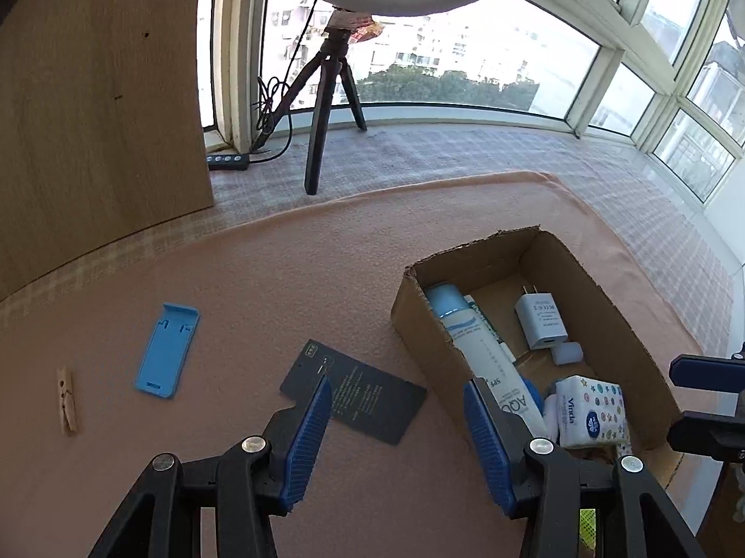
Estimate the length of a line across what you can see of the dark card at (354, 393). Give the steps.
Physical size ≈ 9.9 cm
Opposite edges: (291, 366), (413, 419)
Apparent size = √((413 - 291)² + (419 - 366)²) = 133 px
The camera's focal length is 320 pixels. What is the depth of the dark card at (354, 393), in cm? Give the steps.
Depth = focal length · physical size / apparent size = 320 · 9.9 / 133 = 23.8 cm
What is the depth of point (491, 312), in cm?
29.3
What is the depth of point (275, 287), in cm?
26.7
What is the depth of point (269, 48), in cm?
31.0
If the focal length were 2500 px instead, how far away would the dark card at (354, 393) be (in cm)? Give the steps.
Depth = focal length · physical size / apparent size = 2500 · 9.9 / 133 = 186.1 cm
